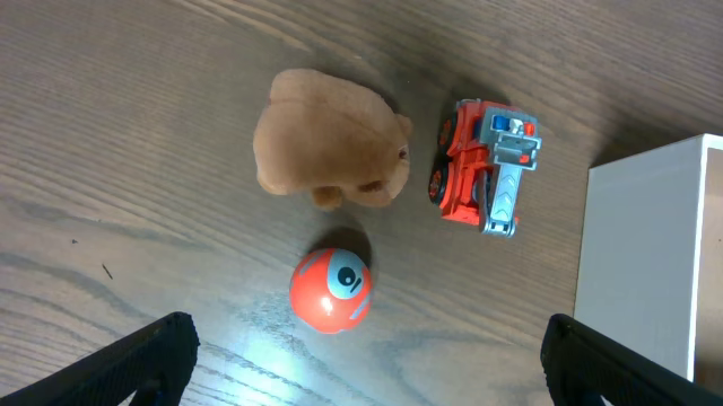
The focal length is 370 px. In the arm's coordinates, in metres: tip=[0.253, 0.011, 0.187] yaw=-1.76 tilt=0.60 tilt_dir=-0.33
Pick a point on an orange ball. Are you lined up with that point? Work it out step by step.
Orange ball: pixel (330, 289)
Going straight down, the gripper lands at: (340, 285)
Gap right in the picture: about -0.006 m
Gap up in the picture: about -0.003 m
Picture right, in the arm's axes = (cos(yaw), sin(yaw)) = (cos(-1.76), sin(-1.76)) = (-0.188, -0.982)
Picture up, in the arm's axes = (-sin(yaw), cos(yaw)) = (0.982, -0.188)
Move = gap right * picture right + gap up * picture up = -0.006 * (-0.188, -0.982) + (-0.003) * (0.982, -0.188) = (-0.002, 0.006) m
Goal = tip + move = (0.253, 0.011) + (-0.002, 0.006) = (0.251, 0.017) m
Distance to move = sqrt((-0.002)^2 + 0.006^2) = 0.006 m
Lined up (within 0.02 m)? 0.006 < 0.02, so yes
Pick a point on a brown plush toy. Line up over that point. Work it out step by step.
Brown plush toy: pixel (332, 134)
Going straight down, the gripper lands at: (340, 285)
Gap right in the picture: about -0.008 m
Gap up in the picture: about 0.088 m
Picture right, in the arm's axes = (cos(yaw), sin(yaw)) = (cos(-1.76), sin(-1.76)) = (-0.188, -0.982)
Picture up, in the arm's axes = (-sin(yaw), cos(yaw)) = (0.982, -0.188)
Move = gap right * picture right + gap up * picture up = -0.008 * (-0.188, -0.982) + 0.088 * (0.982, -0.188) = (0.088, -0.009) m
Goal = tip + move = (0.253, 0.011) + (0.088, -0.009) = (0.341, 0.002) m
Distance to move = sqrt(0.088^2 + (-0.009)^2) = 0.088 m
Already lined up (within 0.02 m)? 0.088 >= 0.02, so no
